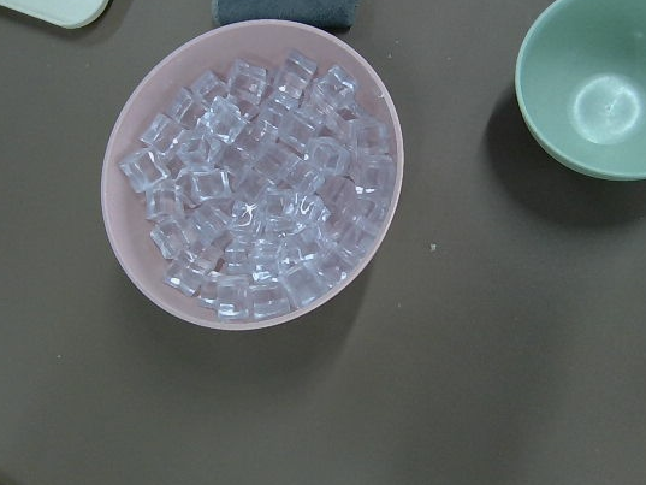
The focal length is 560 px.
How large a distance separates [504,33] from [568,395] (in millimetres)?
267

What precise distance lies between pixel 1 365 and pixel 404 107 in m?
0.394

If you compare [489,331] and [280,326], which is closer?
[489,331]

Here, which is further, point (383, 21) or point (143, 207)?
point (383, 21)

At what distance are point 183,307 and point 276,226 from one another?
0.278ft

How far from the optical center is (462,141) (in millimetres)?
411

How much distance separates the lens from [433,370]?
0.385 m

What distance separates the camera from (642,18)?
36.0 centimetres

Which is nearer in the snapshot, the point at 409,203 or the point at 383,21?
the point at 409,203

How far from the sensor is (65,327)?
1.524 ft

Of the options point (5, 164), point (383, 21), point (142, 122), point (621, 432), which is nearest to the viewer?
point (621, 432)

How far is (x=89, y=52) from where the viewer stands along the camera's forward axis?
1.682 feet

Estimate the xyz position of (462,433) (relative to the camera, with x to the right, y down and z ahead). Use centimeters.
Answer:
(9.4, 12.9, 37.3)

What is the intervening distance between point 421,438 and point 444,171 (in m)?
0.190

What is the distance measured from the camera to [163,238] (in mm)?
389

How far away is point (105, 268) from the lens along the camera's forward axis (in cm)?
46.6

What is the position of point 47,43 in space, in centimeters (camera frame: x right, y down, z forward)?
(-25.8, -18.6, 52.6)

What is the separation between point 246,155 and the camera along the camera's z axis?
40.0 cm

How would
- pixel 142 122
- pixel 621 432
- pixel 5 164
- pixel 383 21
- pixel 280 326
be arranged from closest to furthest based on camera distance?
pixel 621 432 < pixel 142 122 < pixel 280 326 < pixel 383 21 < pixel 5 164

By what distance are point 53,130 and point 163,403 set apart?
0.869 ft

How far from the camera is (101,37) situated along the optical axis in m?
0.512

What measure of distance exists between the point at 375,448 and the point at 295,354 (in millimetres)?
87

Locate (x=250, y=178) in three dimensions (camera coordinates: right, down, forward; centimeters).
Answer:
(-5.2, -4.6, 40.1)
